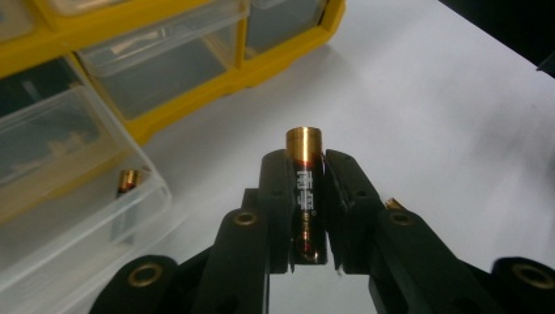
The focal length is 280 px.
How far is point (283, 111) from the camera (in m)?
0.29
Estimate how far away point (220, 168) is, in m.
0.25
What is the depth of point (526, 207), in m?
0.29
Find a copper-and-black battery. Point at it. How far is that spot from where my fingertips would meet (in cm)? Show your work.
Where the fingertips would meet: pixel (303, 173), depth ≈ 11.2 cm
Copper-and-black battery: pixel (303, 136), depth ≈ 9.2 cm
Forward = object depth − fingertip depth = 9.2 − 11.2 = -2.0 cm
Right of the fingertips ≈ -0.2 cm
Down from the fingertips ≈ -1.3 cm
Distance = √(forward² + right² + down²) = √((-2.0)² + (-0.2)² + (-1.3)²) = 2.4 cm
